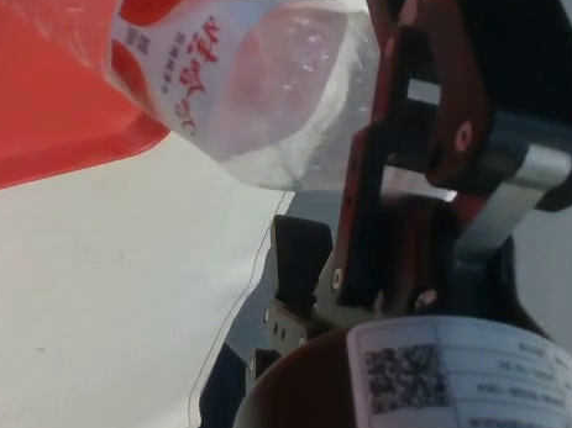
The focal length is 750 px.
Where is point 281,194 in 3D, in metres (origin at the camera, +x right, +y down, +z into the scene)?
(-0.005, -0.019, 0.715)

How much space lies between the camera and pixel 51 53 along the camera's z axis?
38.2 centimetres

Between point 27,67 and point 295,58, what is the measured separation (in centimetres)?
20.2

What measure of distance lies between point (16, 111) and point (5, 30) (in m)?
0.048

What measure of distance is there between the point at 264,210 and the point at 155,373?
0.192 meters

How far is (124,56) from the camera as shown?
247 millimetres

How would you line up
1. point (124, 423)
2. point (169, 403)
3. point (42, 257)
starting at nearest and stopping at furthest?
point (42, 257) → point (124, 423) → point (169, 403)

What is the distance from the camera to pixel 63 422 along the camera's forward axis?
2.082 feet

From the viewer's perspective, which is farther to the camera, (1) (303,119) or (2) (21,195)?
(2) (21,195)

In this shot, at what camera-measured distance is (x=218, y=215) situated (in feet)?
2.089

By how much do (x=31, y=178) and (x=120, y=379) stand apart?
12.52 inches

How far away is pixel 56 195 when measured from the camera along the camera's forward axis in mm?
454

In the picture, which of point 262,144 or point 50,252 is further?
point 50,252

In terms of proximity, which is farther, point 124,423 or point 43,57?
point 124,423

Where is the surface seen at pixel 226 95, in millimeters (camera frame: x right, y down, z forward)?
(-18, -36, 228)

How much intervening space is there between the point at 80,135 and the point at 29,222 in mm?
64

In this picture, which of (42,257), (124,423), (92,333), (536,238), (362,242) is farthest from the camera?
(536,238)

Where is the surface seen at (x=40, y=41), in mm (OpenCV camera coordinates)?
(-122, -86, 372)

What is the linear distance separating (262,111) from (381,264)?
8.4cm

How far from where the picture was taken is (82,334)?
0.573m

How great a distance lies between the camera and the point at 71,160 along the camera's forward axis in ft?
1.390

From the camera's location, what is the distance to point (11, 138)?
0.394 meters

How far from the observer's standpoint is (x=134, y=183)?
20.12 inches
